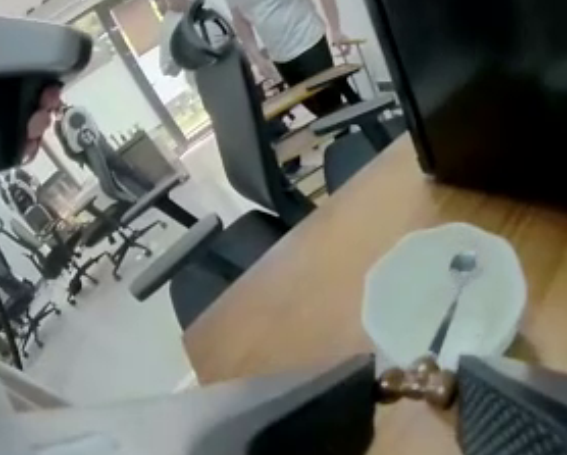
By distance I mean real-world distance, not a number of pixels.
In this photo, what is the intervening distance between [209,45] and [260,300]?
61.2 centimetres

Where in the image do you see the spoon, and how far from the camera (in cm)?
(453, 292), 19.0 cm

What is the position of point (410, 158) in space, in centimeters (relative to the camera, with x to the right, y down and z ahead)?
(19.4, -11.1, 44.5)

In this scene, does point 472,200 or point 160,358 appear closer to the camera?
point 472,200

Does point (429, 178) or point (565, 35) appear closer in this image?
point (565, 35)

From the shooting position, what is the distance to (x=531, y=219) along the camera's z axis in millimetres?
243

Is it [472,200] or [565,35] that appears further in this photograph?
[472,200]

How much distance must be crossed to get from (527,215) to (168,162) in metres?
4.440

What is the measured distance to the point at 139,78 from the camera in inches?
168.21

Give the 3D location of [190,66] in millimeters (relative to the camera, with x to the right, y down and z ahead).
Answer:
(-316, -485, 945)

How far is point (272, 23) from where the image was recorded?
157.8 cm

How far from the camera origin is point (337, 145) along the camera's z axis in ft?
4.322

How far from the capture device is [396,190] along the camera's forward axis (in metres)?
0.406

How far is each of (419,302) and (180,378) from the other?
1.760 metres

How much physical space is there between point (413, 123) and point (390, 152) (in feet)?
0.528

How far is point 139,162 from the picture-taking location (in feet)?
13.402

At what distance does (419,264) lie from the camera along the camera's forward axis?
0.681ft

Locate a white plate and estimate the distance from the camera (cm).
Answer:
[394, 296], 20.5 cm

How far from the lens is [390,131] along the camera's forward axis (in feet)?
3.284
